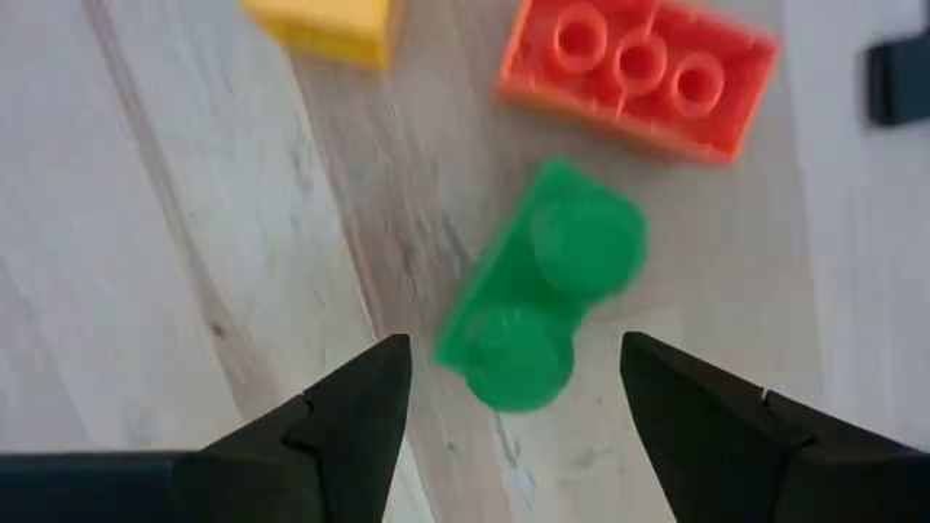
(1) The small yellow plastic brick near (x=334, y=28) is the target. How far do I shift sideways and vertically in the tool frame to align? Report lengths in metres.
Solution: 0.039 metres left / 0.069 metres up
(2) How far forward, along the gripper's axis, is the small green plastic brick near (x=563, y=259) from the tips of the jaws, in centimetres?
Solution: 0.5 centimetres
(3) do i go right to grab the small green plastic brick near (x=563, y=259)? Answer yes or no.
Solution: yes
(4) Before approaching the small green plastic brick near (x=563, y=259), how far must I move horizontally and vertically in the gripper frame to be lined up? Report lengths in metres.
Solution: 0.011 metres right / 0.020 metres up
